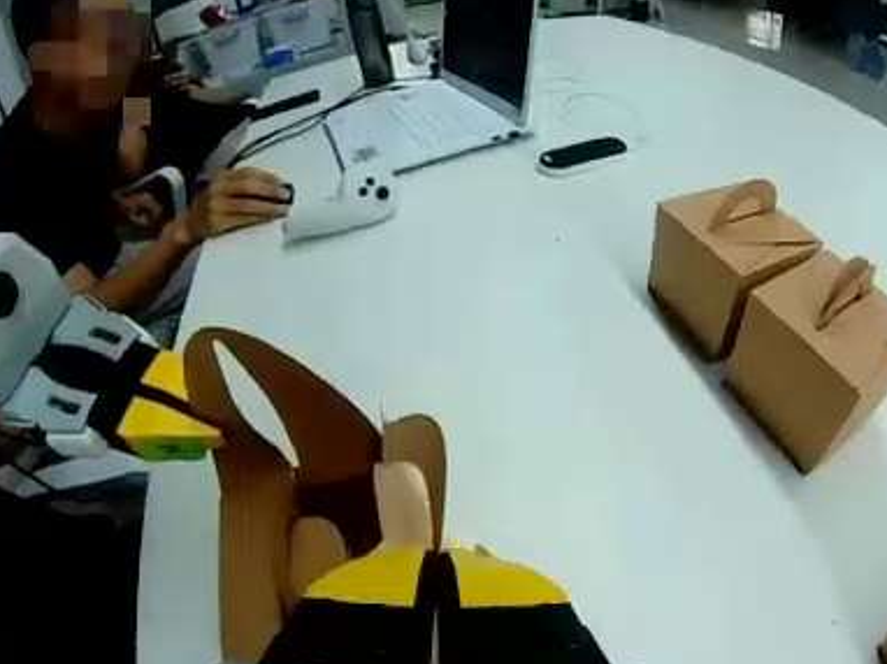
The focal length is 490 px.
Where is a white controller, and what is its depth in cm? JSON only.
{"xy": [363, 200], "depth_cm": 51.1}
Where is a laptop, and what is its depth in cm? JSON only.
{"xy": [419, 124], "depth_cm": 71.2}
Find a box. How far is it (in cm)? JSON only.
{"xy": [725, 240], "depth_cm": 28.5}
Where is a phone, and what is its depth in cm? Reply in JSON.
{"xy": [574, 159], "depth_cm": 55.0}
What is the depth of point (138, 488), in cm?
49.1
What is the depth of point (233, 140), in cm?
122.6
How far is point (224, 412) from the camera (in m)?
0.193
